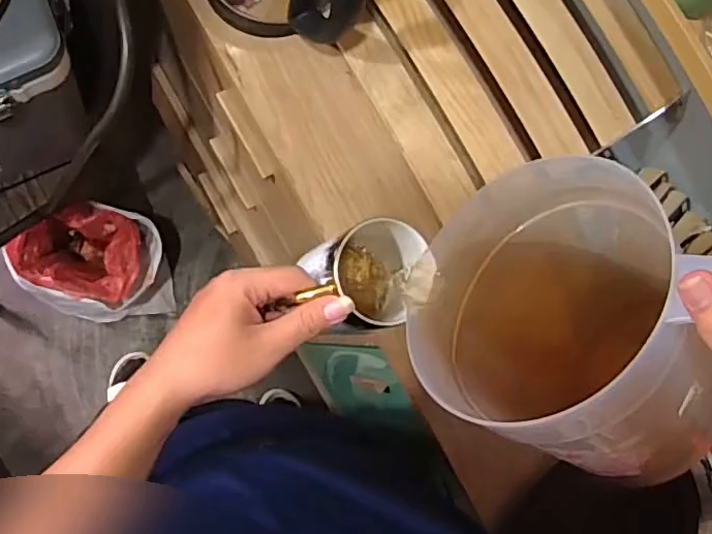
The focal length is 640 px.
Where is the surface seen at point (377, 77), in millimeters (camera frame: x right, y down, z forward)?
(27, -217, 713)

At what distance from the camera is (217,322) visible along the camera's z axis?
1.239 feet

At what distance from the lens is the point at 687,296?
239 mm

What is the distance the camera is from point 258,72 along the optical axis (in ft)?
2.271

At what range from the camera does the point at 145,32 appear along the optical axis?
108.9 centimetres

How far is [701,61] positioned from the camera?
482 mm

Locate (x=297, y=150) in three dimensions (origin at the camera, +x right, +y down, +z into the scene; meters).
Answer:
(-0.065, -0.130, 0.696)

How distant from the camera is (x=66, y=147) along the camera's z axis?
3.076 feet

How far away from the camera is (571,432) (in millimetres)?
297

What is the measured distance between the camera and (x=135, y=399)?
0.361m

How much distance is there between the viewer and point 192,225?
4.694 ft
